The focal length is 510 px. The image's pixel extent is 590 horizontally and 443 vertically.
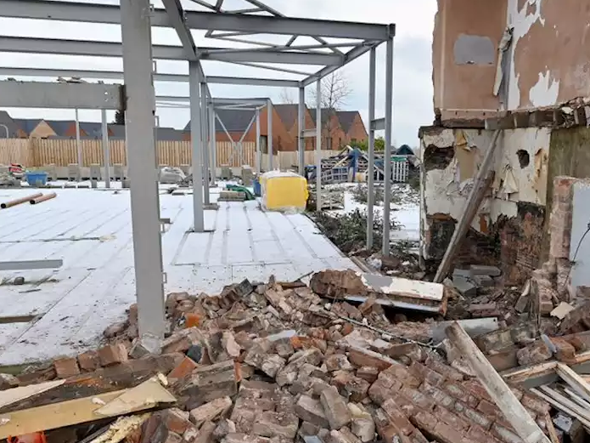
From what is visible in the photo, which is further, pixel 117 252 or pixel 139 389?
pixel 117 252

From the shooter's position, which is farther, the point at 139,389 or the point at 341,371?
the point at 341,371

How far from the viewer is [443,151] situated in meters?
8.12

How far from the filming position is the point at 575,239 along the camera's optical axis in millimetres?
5507

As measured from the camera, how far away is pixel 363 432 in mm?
2856

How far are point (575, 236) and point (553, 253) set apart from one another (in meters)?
0.32

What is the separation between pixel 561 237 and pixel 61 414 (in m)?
5.20

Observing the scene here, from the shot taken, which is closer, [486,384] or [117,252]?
[486,384]

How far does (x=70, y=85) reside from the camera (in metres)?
3.63

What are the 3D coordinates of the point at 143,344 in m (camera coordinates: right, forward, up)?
(-1.14, 4.00, -0.94)

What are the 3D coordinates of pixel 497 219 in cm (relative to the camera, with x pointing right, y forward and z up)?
(319, 771, 2)

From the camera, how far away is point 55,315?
5.80 m

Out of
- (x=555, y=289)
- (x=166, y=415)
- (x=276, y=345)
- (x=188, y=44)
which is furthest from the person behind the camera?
(x=188, y=44)

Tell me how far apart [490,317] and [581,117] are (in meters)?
2.63

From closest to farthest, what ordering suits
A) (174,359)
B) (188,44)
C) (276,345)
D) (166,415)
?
(166,415) < (174,359) < (276,345) < (188,44)

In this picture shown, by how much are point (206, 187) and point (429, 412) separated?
11333 millimetres

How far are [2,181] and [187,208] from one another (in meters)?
12.1

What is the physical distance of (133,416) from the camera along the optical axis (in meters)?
2.84

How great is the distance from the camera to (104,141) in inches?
759

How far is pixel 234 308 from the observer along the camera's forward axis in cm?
543

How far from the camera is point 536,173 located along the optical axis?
6754mm

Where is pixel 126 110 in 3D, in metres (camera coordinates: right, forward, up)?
(-1.17, 3.73, 0.79)

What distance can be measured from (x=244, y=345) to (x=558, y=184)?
4111 millimetres
